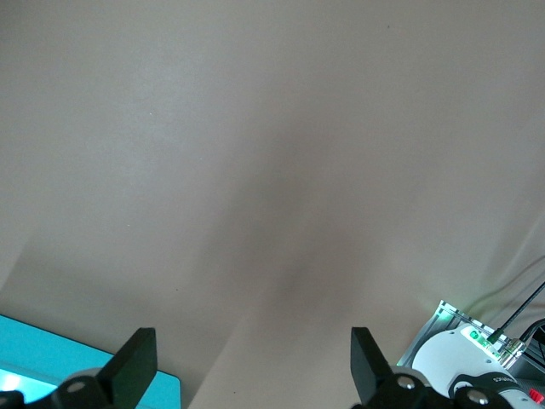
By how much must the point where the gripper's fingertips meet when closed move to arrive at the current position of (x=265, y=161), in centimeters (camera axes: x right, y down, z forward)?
(-0.5, -13.4, 34.6)

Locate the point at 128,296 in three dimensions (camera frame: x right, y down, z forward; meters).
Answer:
(-0.228, 0.136, 0.509)

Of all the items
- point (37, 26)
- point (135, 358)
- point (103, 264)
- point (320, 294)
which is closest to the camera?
point (135, 358)

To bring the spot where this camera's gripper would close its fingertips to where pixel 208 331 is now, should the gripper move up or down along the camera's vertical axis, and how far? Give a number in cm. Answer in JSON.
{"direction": "down", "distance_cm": 14.5}

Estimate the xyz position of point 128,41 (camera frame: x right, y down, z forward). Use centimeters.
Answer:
(-19.6, -22.2, 43.6)

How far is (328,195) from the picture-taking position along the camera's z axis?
545 mm

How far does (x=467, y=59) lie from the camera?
547mm

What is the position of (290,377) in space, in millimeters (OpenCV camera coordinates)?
(29, 314, 607)

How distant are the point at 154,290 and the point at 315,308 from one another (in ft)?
0.90

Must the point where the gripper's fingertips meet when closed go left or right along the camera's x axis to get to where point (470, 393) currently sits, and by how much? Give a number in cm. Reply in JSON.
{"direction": "right", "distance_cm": 6.8}

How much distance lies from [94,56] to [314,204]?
0.38 m

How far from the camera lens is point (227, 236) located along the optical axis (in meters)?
0.52

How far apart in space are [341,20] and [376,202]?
11.45 inches

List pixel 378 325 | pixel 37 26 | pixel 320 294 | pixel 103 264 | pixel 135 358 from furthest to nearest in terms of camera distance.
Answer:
pixel 378 325, pixel 320 294, pixel 103 264, pixel 37 26, pixel 135 358

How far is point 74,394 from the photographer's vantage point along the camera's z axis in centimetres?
9.9

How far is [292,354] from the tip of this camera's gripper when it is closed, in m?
0.48

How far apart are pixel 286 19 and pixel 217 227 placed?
0.32m

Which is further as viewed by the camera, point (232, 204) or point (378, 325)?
point (378, 325)

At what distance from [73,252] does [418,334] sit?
2.071 feet

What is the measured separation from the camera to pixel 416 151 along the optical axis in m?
0.56

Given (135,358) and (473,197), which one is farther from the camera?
(473,197)

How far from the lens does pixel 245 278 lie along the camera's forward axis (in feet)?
1.78

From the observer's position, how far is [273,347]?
0.58 metres

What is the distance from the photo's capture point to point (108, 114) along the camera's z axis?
449 millimetres

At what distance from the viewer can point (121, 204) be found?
478 millimetres

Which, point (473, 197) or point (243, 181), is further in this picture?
point (473, 197)

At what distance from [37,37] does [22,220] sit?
9.47 inches
